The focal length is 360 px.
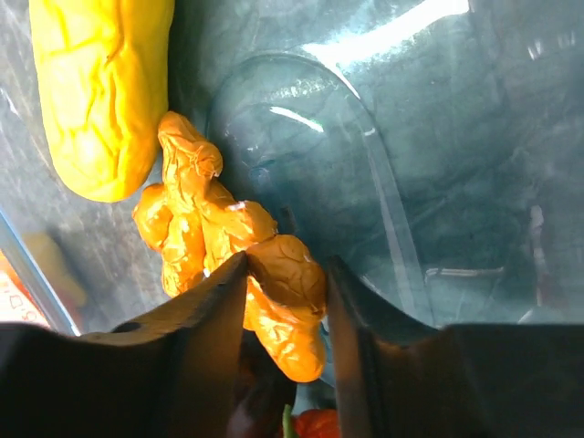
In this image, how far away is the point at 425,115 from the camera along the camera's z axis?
11.6 cm

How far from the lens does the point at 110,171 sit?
0.152 meters

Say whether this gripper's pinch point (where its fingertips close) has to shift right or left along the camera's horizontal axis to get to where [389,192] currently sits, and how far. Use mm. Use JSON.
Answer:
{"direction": "right", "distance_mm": 40}

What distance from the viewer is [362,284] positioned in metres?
0.106

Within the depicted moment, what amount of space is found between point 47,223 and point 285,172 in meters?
0.328

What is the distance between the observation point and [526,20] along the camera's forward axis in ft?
0.302

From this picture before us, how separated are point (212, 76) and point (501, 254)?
13.6 cm

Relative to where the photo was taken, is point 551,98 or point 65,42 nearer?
point 551,98

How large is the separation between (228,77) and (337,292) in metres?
0.104

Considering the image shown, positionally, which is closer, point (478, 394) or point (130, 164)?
point (478, 394)

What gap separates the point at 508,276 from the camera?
125mm

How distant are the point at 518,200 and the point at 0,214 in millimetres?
564

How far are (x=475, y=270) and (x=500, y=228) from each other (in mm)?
20

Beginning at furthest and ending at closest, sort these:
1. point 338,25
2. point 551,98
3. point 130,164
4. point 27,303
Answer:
point 27,303 → point 130,164 → point 338,25 → point 551,98

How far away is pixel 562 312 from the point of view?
0.120 m

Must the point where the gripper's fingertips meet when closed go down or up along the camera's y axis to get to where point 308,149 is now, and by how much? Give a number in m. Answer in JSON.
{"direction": "up", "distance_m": 0.046}

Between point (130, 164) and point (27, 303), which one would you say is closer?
point (130, 164)

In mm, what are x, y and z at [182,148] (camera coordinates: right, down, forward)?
(-48, -28, 148)

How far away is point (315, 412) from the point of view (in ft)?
0.692

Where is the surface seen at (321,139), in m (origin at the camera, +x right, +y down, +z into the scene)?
(0.009, -0.031, 0.142)

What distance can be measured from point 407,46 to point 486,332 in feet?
0.330

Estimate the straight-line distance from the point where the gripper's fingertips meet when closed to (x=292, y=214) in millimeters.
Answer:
27

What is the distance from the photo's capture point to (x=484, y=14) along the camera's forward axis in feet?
0.315

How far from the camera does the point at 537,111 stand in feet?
0.326

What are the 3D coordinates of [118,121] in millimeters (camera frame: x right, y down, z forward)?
(-71, -38, 140)

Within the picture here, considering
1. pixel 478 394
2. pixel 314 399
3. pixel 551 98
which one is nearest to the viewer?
pixel 478 394

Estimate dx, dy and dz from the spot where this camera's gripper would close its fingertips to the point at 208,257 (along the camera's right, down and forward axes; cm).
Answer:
(-3.5, 0.0, 1.1)
